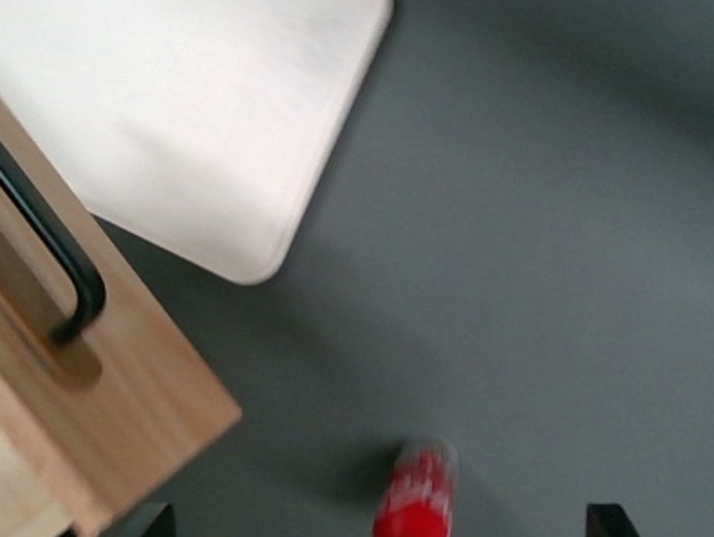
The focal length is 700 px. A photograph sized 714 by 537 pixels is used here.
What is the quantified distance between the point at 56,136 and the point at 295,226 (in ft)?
0.696

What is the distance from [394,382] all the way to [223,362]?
146mm

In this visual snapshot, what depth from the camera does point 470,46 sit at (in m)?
0.524

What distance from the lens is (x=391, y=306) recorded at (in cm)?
56.0

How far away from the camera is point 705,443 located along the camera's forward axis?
0.526 m

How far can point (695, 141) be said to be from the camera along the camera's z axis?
0.501 m

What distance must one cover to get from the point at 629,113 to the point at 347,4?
0.229 m

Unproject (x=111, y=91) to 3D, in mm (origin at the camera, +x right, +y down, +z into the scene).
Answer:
(-197, -143, 581)

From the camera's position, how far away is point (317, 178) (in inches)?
22.01

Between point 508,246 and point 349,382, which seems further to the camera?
point 349,382

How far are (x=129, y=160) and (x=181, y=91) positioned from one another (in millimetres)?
71

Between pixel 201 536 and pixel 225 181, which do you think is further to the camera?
pixel 201 536

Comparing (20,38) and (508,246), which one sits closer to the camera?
(508,246)

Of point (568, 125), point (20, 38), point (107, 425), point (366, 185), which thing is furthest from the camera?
point (20, 38)

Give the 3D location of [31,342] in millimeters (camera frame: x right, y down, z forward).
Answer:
(-128, 29, 284)

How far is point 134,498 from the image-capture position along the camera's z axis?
0.278m

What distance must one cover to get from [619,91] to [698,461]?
0.975 feet

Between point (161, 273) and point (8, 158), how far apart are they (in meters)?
0.308

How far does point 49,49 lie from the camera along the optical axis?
1.922 feet

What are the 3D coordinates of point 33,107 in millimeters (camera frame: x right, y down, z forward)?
(-264, -132, 594)

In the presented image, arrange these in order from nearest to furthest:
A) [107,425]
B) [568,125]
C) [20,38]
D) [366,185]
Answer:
[107,425] → [568,125] → [366,185] → [20,38]

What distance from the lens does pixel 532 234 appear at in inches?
20.96

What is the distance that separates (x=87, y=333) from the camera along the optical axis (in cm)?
31.5
